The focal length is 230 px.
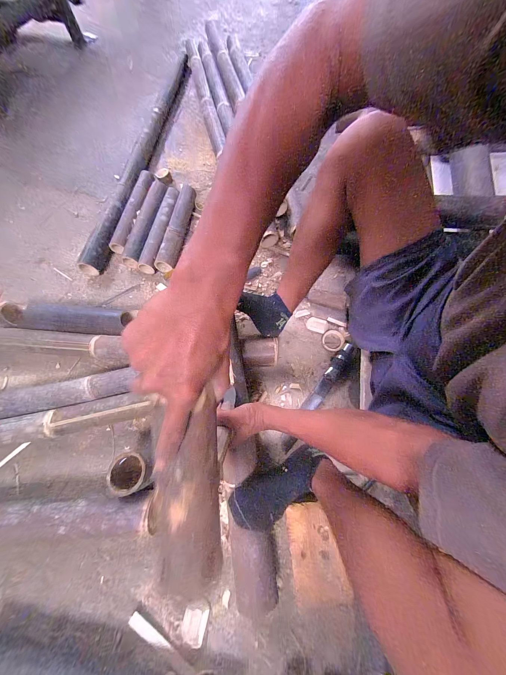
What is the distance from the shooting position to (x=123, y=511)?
45.2 centimetres

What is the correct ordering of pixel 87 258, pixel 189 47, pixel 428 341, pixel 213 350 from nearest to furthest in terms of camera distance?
1. pixel 213 350
2. pixel 428 341
3. pixel 87 258
4. pixel 189 47

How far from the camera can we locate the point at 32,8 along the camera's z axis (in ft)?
4.036

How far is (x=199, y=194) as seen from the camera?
2.978ft

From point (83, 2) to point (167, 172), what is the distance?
60.63 inches

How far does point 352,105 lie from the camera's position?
20.3 cm

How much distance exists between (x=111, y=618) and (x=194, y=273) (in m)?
0.719

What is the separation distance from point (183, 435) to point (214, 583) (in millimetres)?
493

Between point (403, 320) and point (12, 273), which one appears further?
point (12, 273)

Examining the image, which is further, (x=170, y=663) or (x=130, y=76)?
(x=130, y=76)

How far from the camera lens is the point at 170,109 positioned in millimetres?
1063

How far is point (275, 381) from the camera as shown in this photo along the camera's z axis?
0.627 metres

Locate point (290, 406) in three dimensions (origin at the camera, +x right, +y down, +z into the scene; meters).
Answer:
(0.099, 0.183, 0.598)

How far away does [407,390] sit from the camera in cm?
37.8

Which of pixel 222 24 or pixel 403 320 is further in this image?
pixel 222 24

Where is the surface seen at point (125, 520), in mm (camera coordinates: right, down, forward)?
(-252, 360, 444)

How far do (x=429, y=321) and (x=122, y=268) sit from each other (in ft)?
2.844

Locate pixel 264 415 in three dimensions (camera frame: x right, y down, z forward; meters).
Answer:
(0.021, 0.141, 0.406)

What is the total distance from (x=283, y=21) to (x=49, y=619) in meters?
3.095

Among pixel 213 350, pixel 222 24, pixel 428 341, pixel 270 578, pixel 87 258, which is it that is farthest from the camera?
pixel 222 24

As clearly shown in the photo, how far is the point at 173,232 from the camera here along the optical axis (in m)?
0.768

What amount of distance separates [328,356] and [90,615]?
2.520ft

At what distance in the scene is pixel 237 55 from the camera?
121.1 cm
